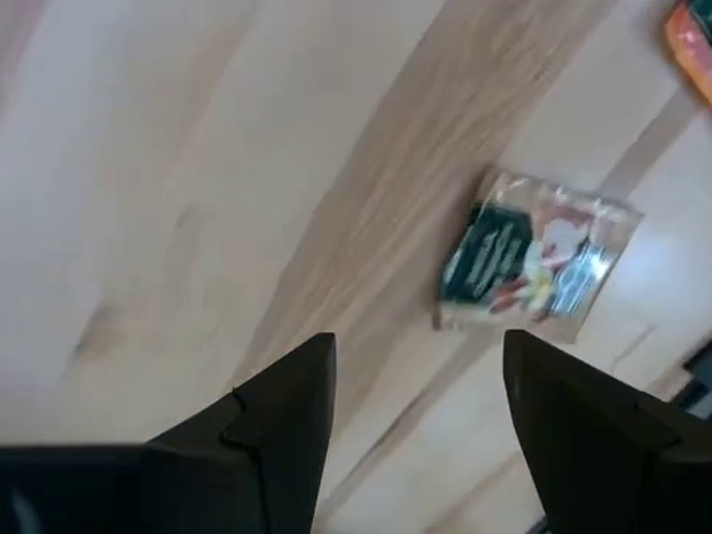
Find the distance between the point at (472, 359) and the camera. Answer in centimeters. That's 21.2 centimeters.
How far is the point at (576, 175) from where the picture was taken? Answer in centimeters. It's about 17.7 centimeters away.
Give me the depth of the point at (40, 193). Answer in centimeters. The camera is 14.3 centimeters from the point at (40, 193).
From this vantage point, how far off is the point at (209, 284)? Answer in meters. The camera is 0.168 meters from the point at (209, 284).
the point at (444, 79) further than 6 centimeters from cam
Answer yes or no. Yes.
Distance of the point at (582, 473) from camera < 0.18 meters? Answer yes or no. Yes.
